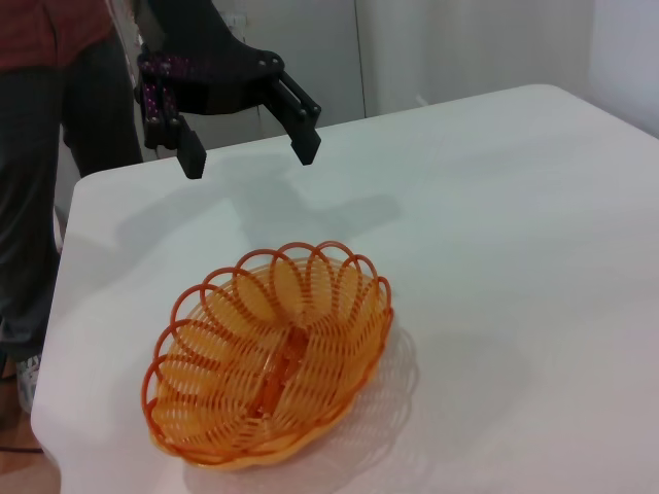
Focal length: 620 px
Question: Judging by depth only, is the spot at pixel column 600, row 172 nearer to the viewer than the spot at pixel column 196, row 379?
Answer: no

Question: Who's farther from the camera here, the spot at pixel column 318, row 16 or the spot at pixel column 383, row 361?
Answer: Comparing the spot at pixel column 318, row 16 with the spot at pixel column 383, row 361, the object at greater depth is the spot at pixel column 318, row 16.

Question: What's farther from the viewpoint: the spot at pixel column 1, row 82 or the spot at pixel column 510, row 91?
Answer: Of the two, the spot at pixel column 1, row 82 and the spot at pixel column 510, row 91, the farther is the spot at pixel column 1, row 82.

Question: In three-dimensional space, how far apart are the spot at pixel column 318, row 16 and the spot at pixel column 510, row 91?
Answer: The real-world distance between the spot at pixel column 318, row 16 and the spot at pixel column 510, row 91 is approximately 1100mm.

